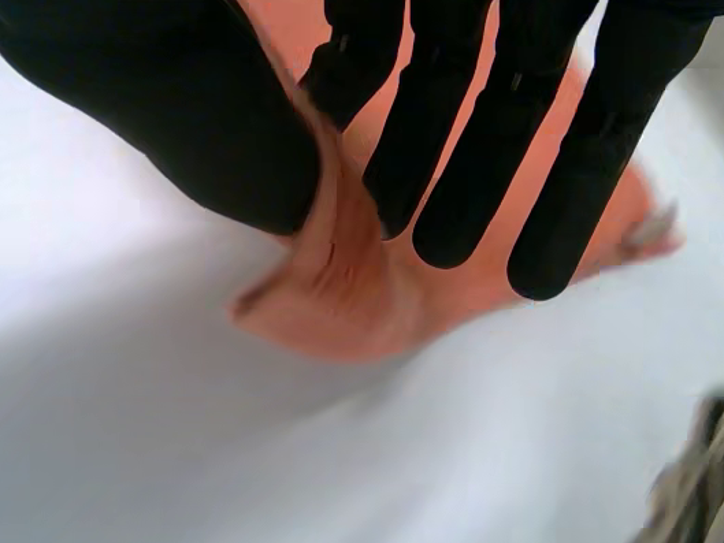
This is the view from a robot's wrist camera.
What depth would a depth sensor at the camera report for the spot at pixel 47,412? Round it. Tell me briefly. Close to 16 centimeters.
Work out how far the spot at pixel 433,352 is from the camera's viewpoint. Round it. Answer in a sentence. I'd say 24 centimeters.
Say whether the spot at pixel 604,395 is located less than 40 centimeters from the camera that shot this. Yes
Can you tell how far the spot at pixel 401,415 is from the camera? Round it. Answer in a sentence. I'd say 22 centimeters.
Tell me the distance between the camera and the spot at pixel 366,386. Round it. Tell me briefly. Looks like 22 centimeters.
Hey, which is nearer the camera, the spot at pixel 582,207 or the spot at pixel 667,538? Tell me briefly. Going with the spot at pixel 582,207.
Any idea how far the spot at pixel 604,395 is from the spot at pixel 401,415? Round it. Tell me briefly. About 13 centimeters, straight-line.
